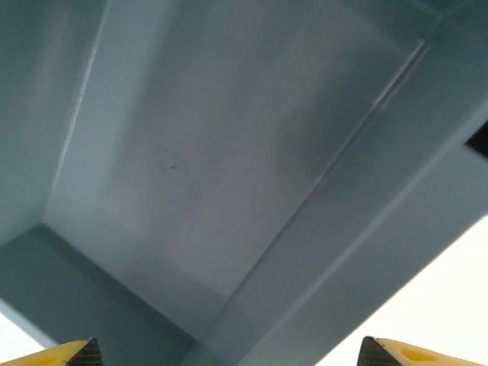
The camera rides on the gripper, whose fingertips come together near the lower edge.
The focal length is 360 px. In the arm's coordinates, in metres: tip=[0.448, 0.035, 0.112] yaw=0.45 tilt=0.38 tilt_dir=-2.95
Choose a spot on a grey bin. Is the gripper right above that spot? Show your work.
Grey bin: at (197, 184)
Where the gripper would land: (292, 241)
Error right in the image ~ -0.054 m
Error up in the image ~ 0.017 m
Image right, in the arm's axes = (cos(yaw), sin(yaw)) = (cos(0.45), sin(0.45)) = (0.900, 0.435)
Image up, in the arm's axes = (-sin(yaw), cos(yaw)) = (-0.435, 0.900)
Move = error right * image right + error up * image up = -0.054 * (0.900, 0.435) + 0.017 * (-0.435, 0.900) = (-0.056, -0.008) m
Goal = tip + move = (0.448, 0.035) + (-0.056, -0.008) = (0.392, 0.027) m
Distance to move = sqrt((-0.056)**2 + (-0.008)**2) = 0.057 m
Lined up (within 0.02 m)? 0.057 >= 0.02, so no
